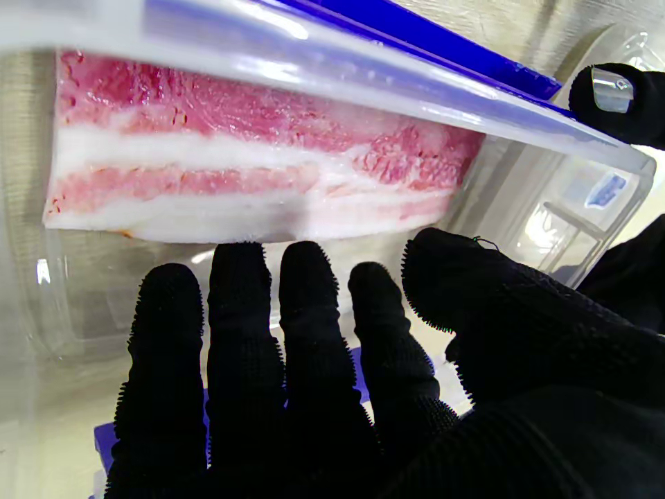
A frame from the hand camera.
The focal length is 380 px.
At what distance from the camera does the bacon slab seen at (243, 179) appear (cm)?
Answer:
About 12.3 cm from the camera.
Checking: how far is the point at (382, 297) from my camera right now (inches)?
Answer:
Roughly 4.7 in.
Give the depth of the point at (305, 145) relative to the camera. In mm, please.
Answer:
I'd estimate 126 mm.
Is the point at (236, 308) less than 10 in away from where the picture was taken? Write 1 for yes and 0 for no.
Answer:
1
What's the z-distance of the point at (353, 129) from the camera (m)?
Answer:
Its depth is about 0.130 m.
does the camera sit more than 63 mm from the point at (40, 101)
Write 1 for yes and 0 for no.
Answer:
1
